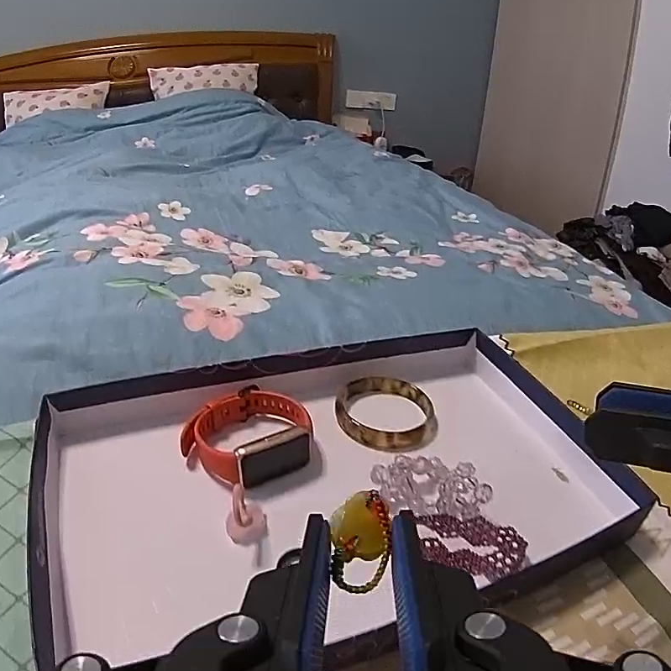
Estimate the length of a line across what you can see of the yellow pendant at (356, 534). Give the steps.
Physical size ~ 1.6 cm
Edges: (344, 501), (366, 559)
Size in pixels = sqrt((366 - 344)**2 + (559 - 501)**2) = 62 px
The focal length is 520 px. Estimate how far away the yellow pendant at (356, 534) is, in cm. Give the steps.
Depth = focal length * physical size / size in pixels = 520 * 1.6 / 62 = 13.4 cm
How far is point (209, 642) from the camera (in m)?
0.075
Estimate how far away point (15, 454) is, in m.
0.261
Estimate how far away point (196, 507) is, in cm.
25.1
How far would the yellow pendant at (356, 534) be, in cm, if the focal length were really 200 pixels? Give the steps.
Depth = focal length * physical size / size in pixels = 200 * 1.6 / 62 = 5.2 cm
